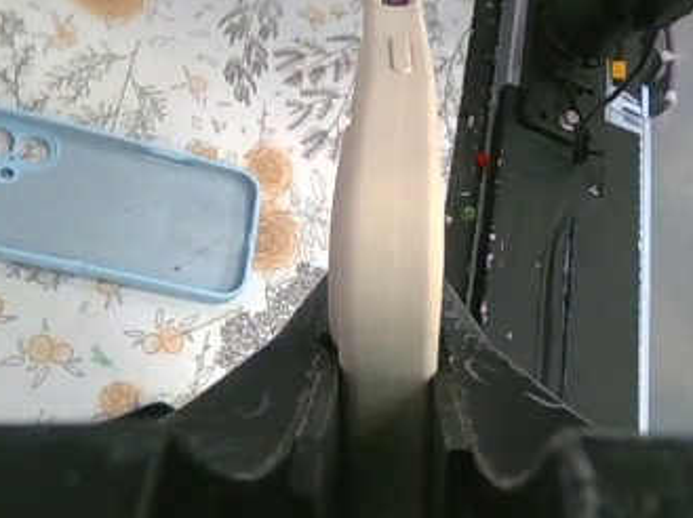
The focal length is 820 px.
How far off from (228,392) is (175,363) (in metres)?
0.335

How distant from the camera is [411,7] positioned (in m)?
0.157

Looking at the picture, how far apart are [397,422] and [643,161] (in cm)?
54.9

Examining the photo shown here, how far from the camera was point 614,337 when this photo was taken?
530mm

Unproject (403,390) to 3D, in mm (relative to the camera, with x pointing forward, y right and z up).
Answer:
(102, 7, -16)

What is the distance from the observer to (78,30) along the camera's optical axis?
0.456 m

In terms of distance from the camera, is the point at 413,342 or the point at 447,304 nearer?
the point at 413,342

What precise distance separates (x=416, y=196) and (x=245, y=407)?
1.31 inches

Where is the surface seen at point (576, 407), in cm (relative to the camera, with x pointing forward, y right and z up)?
(50.0, 14.0, -9.0)

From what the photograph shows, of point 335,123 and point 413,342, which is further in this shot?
point 335,123

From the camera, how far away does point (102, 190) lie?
16.92 inches

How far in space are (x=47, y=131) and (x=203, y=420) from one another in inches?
14.91

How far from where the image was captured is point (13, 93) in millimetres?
430

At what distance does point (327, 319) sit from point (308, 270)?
0.346m

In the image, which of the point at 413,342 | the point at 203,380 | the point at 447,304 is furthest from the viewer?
the point at 203,380

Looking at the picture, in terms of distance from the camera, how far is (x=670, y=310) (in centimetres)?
56.0

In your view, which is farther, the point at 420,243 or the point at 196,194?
the point at 196,194

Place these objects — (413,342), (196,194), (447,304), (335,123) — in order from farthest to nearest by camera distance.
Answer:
(335,123)
(196,194)
(447,304)
(413,342)

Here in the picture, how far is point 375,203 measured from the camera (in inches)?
4.00

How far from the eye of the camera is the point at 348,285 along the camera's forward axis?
0.100 metres

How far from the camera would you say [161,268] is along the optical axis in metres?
0.429

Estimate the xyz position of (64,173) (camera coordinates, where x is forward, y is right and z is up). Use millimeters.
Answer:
(425, -143, 44)

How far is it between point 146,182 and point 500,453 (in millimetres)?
390
